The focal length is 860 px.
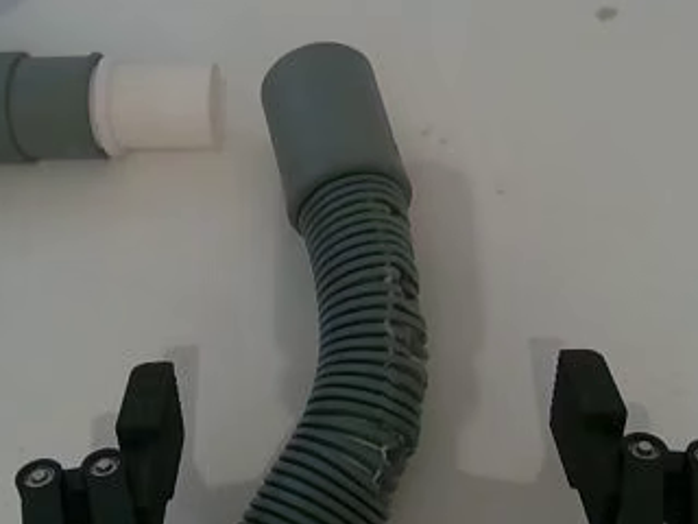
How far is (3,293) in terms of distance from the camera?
19.6 centimetres

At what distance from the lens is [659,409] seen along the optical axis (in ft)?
0.563

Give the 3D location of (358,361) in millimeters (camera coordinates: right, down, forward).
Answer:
(2, 18, 150)

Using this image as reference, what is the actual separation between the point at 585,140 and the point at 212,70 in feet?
0.291

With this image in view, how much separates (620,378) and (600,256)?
28 millimetres

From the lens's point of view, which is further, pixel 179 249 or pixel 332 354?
pixel 179 249

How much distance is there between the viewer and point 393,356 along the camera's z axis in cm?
15.0

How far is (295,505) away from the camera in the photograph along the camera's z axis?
0.145 meters

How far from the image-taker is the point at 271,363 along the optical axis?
0.598 feet

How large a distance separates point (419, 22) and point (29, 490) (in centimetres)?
14.7

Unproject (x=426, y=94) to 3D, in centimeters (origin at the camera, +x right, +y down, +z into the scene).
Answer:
(1.9, -4.1, 21.3)

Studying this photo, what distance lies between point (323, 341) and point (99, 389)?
0.057 meters

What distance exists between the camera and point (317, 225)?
169 mm

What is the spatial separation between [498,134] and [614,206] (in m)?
0.032

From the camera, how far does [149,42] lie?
22.7 cm

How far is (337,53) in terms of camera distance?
0.187 metres

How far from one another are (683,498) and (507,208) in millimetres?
76

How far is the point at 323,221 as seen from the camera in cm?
16.8

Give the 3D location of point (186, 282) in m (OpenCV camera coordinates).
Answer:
(-0.037, 0.005, 0.193)
